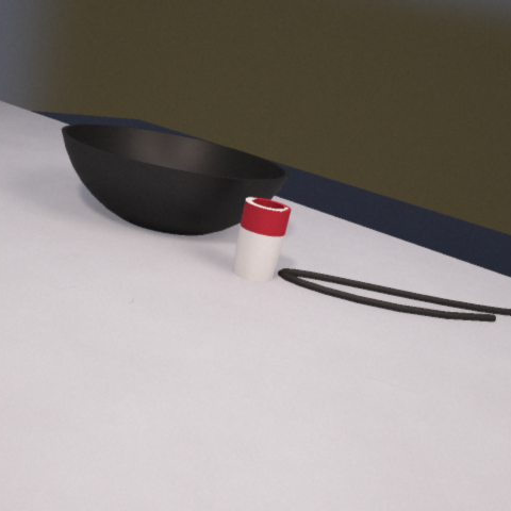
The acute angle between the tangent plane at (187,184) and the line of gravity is 20°.
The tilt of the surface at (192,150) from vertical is 22°.
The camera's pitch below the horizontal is 17°.
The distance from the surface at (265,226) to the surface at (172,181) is 7.4 cm.
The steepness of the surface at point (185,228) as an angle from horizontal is 36°.
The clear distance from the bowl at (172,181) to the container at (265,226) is 1.7 cm.
